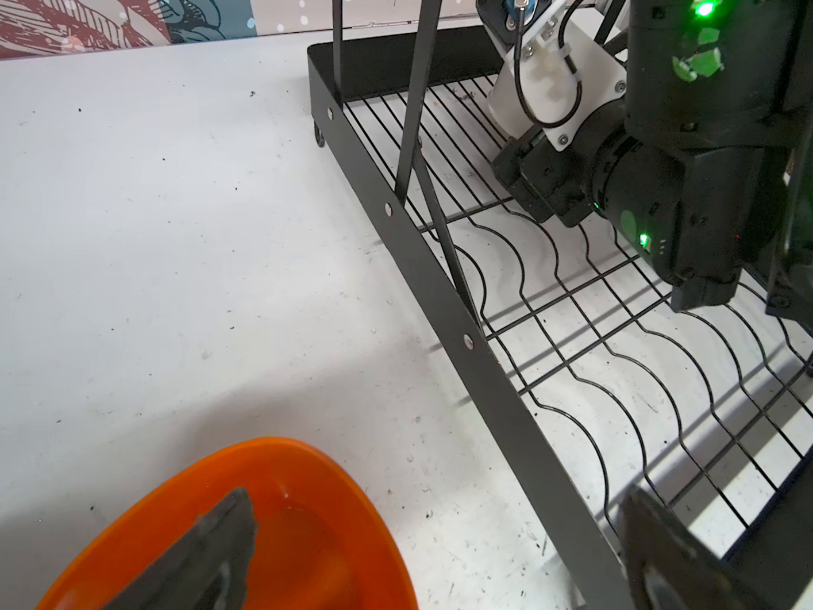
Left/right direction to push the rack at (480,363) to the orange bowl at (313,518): left.
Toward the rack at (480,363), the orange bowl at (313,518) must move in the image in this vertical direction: up.
